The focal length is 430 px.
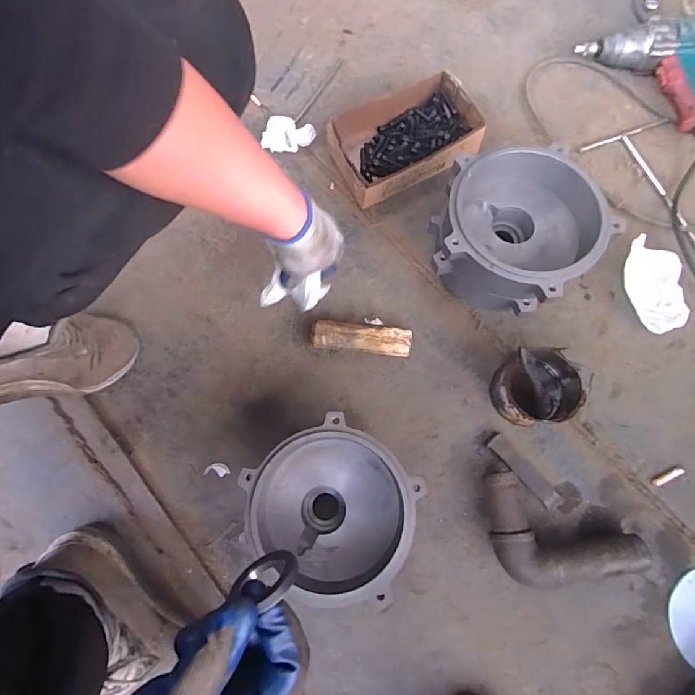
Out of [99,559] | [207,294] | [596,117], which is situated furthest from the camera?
[596,117]

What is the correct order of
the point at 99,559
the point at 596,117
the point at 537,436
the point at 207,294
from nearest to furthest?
the point at 99,559 < the point at 537,436 < the point at 207,294 < the point at 596,117

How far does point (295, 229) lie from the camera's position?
433 millimetres

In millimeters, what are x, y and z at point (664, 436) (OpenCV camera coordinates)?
(466, 131, 632)

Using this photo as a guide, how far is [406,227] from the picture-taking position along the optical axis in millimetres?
722

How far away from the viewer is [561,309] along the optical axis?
680 mm

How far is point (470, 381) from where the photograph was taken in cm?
65.3

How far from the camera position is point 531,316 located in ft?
2.22

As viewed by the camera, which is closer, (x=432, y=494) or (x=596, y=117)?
(x=432, y=494)

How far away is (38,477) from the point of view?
61.3 centimetres

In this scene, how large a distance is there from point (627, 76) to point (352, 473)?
0.88 meters

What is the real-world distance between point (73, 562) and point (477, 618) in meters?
0.51

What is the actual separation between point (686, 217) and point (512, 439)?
0.49 meters

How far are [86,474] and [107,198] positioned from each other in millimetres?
416

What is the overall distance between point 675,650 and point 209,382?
2.373ft

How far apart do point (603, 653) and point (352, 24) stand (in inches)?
43.71

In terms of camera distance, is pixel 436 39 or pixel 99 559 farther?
pixel 436 39

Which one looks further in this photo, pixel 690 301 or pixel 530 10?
pixel 530 10

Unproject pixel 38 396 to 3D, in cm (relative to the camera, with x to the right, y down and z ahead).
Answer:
(-43.9, 6.9, 61.2)

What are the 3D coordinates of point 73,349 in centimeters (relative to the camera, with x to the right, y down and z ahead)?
(-37.2, 0.3, 58.3)

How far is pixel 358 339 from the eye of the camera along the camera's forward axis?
0.63m

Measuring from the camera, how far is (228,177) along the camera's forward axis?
358 mm

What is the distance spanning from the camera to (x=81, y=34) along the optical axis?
0.24m
